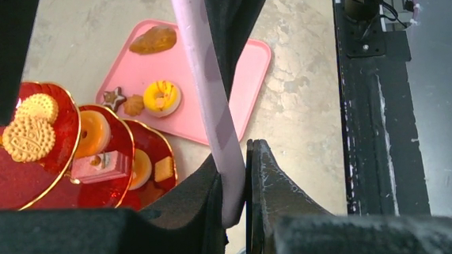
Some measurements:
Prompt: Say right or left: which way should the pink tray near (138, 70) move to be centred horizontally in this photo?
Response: Right

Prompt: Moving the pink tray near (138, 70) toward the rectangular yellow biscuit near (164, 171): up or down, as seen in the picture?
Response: Down

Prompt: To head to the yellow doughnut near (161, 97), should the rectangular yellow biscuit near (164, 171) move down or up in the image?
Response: Up

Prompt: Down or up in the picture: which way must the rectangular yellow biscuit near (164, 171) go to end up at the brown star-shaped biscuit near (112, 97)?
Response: Up

